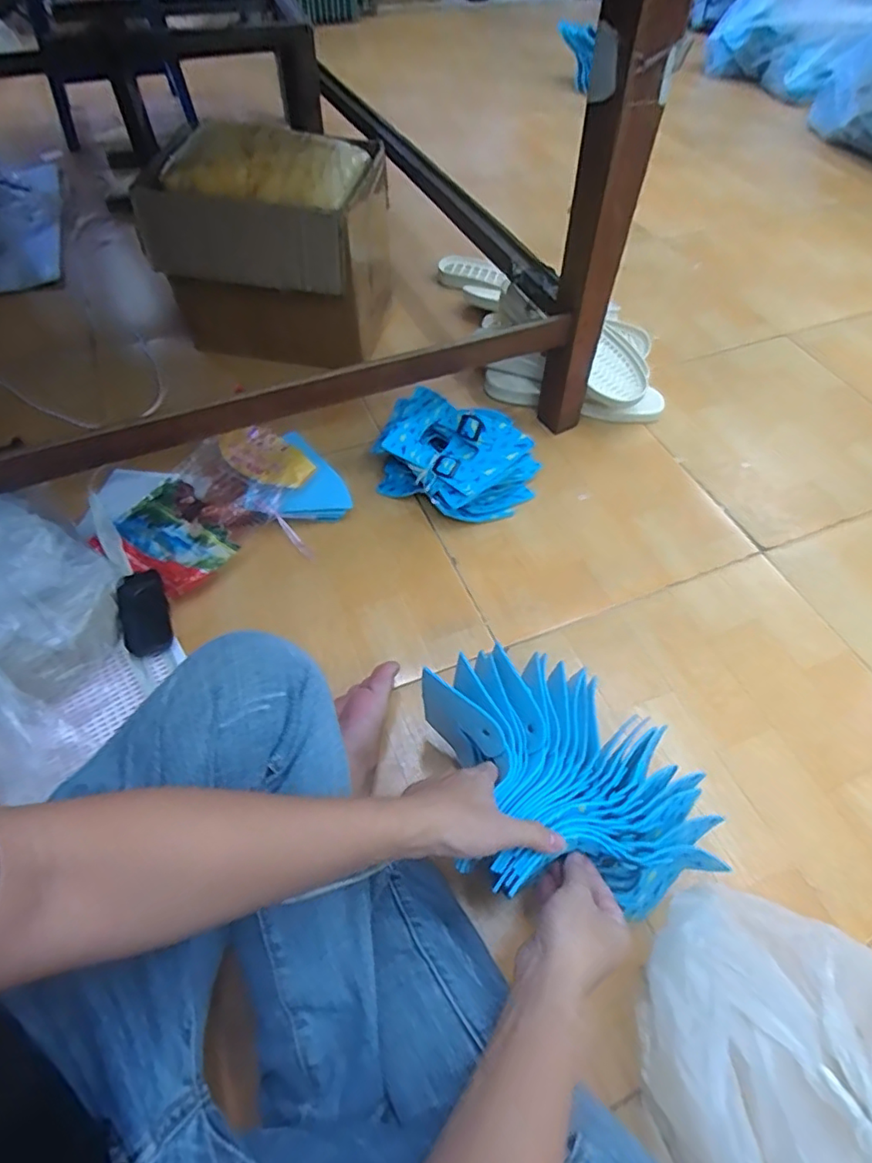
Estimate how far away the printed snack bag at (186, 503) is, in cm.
76.9
